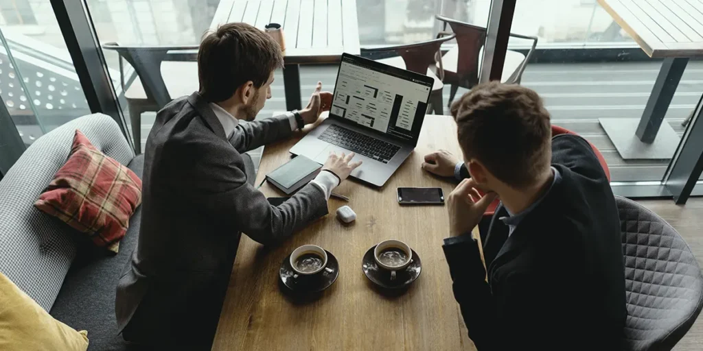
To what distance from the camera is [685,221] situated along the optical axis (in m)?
2.53

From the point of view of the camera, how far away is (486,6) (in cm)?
230

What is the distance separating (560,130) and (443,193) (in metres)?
0.56

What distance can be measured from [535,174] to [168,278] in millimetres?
1077

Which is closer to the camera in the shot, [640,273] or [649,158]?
[640,273]

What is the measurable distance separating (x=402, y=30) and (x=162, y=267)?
171 cm

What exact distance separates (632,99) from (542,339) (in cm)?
227

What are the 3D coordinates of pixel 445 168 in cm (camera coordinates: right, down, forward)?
(32, -2, 167)

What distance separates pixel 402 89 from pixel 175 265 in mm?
959

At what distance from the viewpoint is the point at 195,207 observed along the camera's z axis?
1355 mm

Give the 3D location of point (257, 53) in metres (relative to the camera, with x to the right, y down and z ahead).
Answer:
(-0.27, -0.35, 1.39)

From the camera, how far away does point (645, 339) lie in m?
1.12

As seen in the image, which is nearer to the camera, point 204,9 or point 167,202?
point 167,202

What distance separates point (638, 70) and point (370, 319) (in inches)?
92.0

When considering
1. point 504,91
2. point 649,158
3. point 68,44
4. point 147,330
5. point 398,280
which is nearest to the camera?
point 504,91

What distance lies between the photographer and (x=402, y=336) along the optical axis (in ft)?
3.87

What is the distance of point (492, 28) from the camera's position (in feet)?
7.23

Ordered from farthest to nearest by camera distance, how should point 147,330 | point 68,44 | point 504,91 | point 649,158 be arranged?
point 649,158, point 68,44, point 147,330, point 504,91

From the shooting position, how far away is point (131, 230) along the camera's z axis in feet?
6.61

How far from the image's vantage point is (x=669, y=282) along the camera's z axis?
1212 millimetres

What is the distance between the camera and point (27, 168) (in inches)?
71.1

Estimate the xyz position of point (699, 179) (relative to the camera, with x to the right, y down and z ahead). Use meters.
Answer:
(1.94, 0.02, 2.69)

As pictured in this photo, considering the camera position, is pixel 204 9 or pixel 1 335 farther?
pixel 204 9
